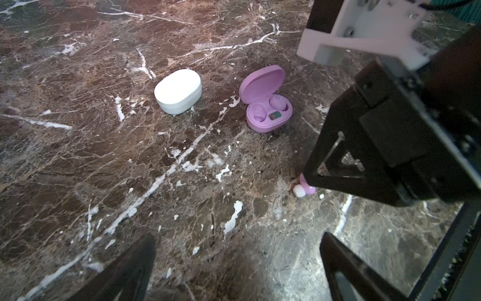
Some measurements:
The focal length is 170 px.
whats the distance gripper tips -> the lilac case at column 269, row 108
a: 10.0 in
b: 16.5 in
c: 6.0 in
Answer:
c: 6.0 in
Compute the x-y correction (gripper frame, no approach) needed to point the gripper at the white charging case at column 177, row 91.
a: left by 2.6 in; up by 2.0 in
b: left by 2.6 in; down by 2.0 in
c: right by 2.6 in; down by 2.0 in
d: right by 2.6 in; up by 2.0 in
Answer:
a: left by 2.6 in; up by 2.0 in
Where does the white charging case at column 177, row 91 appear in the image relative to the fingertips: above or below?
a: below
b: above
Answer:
b: above
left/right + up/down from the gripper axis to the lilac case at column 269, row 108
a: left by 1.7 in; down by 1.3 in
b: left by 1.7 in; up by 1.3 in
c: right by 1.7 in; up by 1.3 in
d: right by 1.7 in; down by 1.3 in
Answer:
c: right by 1.7 in; up by 1.3 in
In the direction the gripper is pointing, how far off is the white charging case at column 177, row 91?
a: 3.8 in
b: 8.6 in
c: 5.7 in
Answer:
c: 5.7 in
